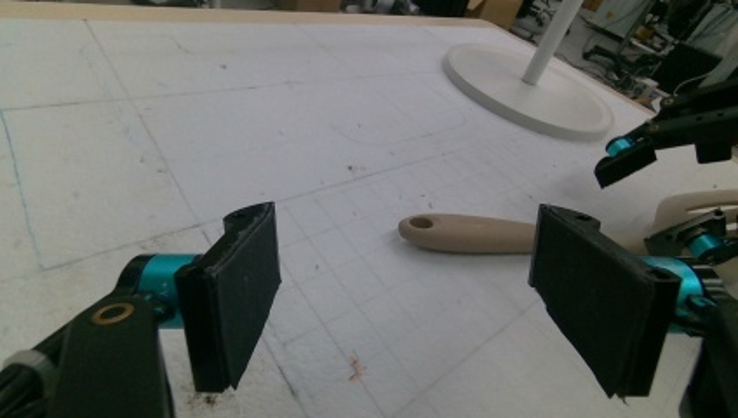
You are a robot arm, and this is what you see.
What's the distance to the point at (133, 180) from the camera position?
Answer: 20.4 centimeters.
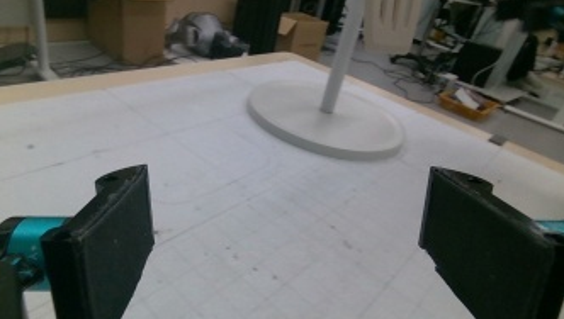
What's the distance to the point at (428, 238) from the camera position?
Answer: 10.3 centimeters.
